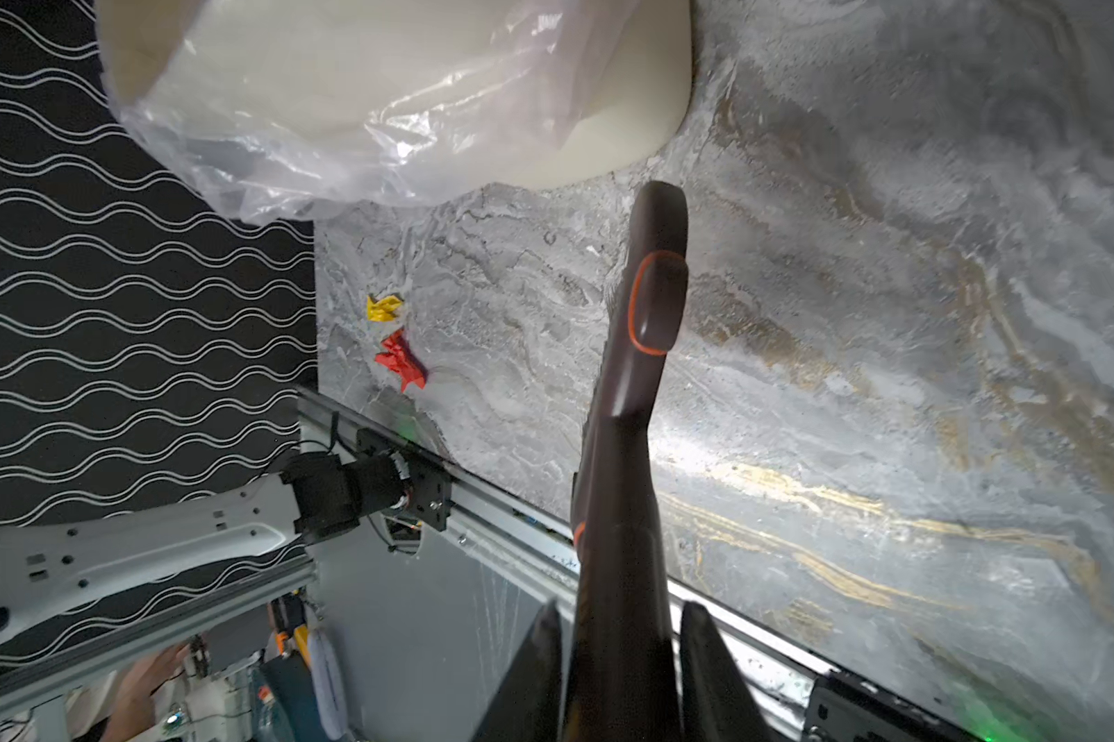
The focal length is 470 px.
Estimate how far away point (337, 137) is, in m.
0.199
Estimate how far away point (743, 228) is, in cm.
32.3
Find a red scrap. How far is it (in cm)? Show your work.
Pixel: (393, 358)
Edges: (386, 339), (409, 383)
Apparent span = √((409 - 386)² + (383 - 339)²) = 50 px
Physical span ≈ 6.2 cm
Depth = focal length × physical span / apparent span = 470 × 6.2 / 50 = 58.3 cm
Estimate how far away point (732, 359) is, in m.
0.338
